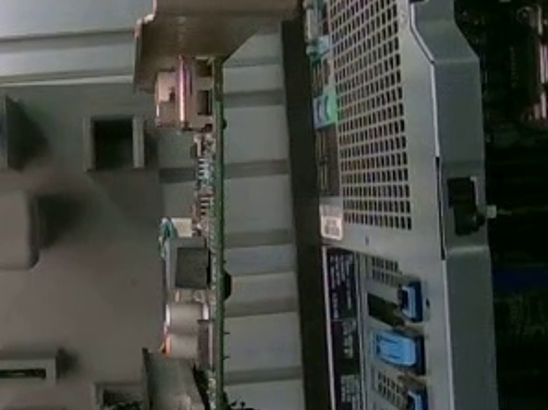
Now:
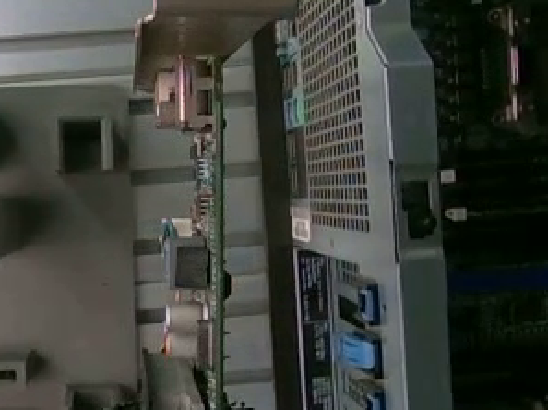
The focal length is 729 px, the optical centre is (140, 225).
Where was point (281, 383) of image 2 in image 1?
[310, 380]
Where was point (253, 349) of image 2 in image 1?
[280, 347]
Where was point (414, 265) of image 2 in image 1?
[460, 261]
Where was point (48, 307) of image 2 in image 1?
[77, 305]
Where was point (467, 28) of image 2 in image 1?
[496, 26]
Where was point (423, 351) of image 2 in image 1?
[469, 348]
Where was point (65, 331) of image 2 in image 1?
[93, 329]
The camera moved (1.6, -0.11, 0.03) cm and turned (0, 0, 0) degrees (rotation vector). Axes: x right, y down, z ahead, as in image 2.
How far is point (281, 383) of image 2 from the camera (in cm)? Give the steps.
In image 1: (310, 380)
Lens distortion: small
Without the rotation = (310, 380) rotated by (0, 0, 0) degrees = (310, 380)
Parallax in x = 310 − 281 = 29 px
Pixels from centre = 310 − 140 = 170 px
Depth = (focal length × move right − pixels from centre × move ahead) / parallax = (729 × 1.6 − 170 × 0.03) / 29 = (1166.4 − 5.1) / 29 = 1161.3 / 29 = 40.0 cm
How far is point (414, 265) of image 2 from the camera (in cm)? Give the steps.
In image 1: (460, 261)
Lens distortion: small
Without the rotation = (460, 261) rotated by (0, 0, 0) degrees = (460, 261)
Parallax in x = 460 − 414 = 46 px
Pixels from centre = 460 − 140 = 320 px
Depth = (focal length × move right − pixels from centre × move ahead) / parallax = (729 × 1.6 − 320 × 0.03) / 46 = (1166.4 − 9.6) / 46 = 1156.8 / 46 = 25.1 cm
